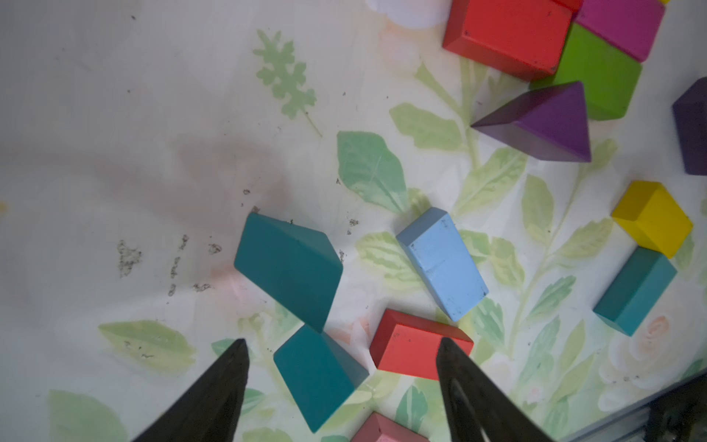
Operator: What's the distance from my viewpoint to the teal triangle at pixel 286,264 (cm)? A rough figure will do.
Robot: 11 cm
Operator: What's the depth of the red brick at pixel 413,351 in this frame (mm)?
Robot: 148 mm
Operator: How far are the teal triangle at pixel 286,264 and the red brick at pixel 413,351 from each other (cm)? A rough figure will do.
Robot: 10 cm
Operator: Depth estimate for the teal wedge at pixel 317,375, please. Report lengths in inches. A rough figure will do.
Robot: 5 in
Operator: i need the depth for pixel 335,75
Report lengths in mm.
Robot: 119 mm
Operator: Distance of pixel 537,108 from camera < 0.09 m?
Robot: nope
